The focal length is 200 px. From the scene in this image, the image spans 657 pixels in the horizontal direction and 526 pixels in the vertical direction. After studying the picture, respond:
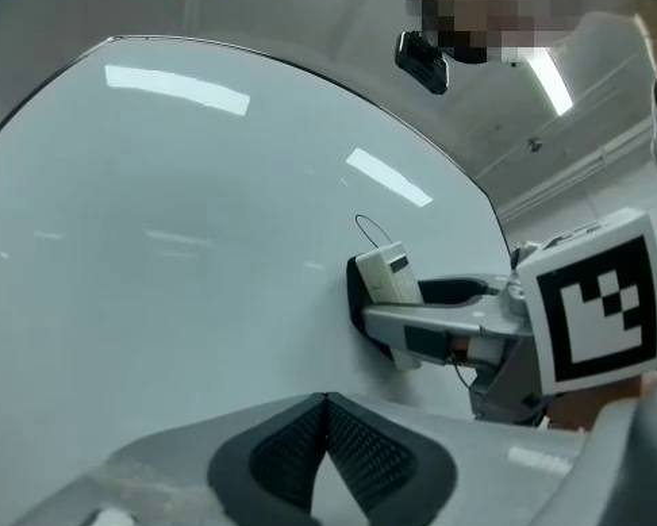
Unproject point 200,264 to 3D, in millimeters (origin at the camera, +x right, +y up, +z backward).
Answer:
(-102, 1, -147)

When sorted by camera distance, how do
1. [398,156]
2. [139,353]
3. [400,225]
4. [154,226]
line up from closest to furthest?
1. [139,353]
2. [154,226]
3. [400,225]
4. [398,156]

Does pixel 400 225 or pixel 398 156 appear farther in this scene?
pixel 398 156

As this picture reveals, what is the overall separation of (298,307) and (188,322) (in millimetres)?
88

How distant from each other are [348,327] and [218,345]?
0.112 m

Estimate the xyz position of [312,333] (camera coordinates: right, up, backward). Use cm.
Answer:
(-1.3, -5.9, -16.5)

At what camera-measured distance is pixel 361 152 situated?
332 millimetres

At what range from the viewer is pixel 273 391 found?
131 millimetres

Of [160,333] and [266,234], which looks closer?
[160,333]

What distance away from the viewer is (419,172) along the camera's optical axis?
16.66 inches

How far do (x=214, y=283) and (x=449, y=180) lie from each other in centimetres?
62.5

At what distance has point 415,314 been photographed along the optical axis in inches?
5.17

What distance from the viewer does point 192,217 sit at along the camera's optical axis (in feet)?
0.522

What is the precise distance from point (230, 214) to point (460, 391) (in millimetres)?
355

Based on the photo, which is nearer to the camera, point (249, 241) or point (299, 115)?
point (249, 241)

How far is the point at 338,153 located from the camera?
29.7 centimetres

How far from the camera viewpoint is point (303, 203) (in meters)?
0.221

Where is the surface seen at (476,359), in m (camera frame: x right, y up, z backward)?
(0.094, -0.057, -0.104)

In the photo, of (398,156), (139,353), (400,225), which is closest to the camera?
(139,353)

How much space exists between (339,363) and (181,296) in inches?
5.53

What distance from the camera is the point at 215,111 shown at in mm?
224

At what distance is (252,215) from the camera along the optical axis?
0.186 m

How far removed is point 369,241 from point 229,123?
23.5 centimetres
